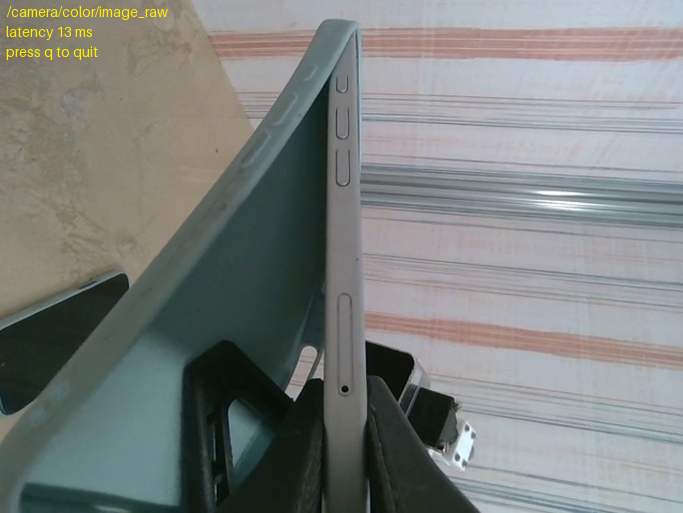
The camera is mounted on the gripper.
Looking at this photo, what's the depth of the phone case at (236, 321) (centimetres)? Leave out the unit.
12.4
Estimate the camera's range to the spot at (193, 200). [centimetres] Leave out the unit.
55.0
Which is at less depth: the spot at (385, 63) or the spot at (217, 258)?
spot at (217, 258)
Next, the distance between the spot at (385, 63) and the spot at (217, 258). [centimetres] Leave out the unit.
51.6
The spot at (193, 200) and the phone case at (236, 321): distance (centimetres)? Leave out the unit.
46.4
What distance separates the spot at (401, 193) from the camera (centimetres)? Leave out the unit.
77.1
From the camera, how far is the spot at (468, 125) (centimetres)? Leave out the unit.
62.5
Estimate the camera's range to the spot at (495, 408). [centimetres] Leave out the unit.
62.5
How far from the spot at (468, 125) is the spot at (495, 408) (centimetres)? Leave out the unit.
42.7
